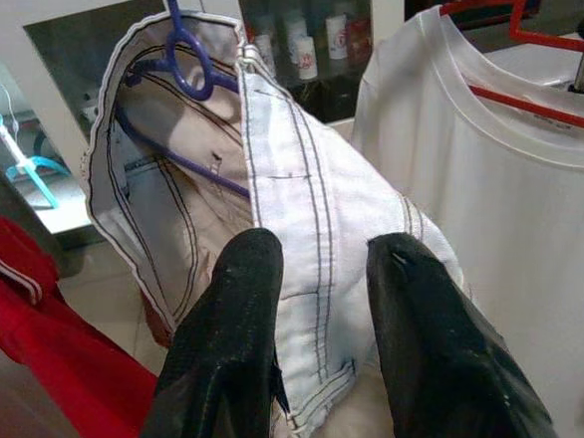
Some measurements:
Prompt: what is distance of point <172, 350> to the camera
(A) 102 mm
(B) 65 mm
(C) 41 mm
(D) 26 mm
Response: (B)

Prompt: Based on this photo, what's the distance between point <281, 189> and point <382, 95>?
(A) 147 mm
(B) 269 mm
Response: (B)

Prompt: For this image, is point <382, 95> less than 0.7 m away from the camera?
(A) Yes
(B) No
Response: (A)

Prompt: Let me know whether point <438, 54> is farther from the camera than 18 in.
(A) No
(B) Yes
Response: (A)

